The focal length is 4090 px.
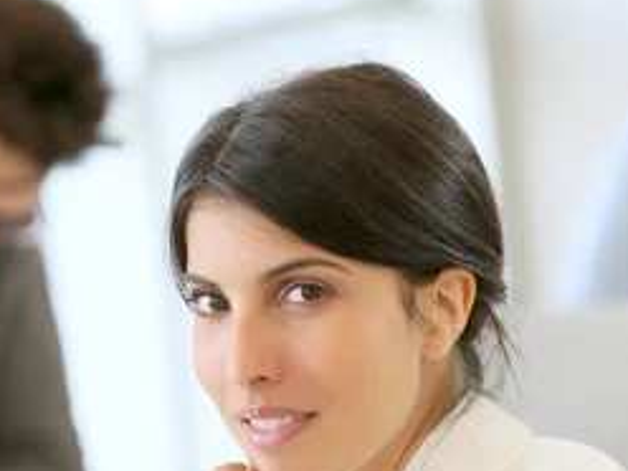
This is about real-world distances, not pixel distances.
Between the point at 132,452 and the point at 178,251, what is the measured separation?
5.39m

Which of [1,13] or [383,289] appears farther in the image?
[1,13]

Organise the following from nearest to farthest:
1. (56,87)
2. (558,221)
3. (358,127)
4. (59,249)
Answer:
(358,127), (56,87), (59,249), (558,221)

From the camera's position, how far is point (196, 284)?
2.59 metres

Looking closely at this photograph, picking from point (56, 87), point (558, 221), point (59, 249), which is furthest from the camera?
point (558, 221)

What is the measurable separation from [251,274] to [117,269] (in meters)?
5.39

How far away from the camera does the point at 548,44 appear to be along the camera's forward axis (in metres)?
9.34

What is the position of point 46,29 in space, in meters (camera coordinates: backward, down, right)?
(-4.41, -0.22, -0.29)

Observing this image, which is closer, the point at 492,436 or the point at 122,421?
the point at 492,436

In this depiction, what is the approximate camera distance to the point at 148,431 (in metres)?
8.03

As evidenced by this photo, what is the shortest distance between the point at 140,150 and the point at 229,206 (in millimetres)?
5281

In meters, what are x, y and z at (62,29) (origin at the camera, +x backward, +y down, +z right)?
(-4.44, -0.22, -0.27)

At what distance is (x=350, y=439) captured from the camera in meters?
2.54

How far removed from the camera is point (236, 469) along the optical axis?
271 cm

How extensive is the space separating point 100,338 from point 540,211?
184cm

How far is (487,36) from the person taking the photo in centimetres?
937

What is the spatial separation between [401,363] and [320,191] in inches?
6.2

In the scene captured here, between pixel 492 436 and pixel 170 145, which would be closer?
pixel 492 436

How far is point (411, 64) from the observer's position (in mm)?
9437

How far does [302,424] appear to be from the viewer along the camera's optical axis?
255cm

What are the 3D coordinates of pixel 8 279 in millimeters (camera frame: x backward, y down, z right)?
(-4979, 54, -372)

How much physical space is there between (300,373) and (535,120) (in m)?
6.91

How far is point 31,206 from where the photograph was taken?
4462mm
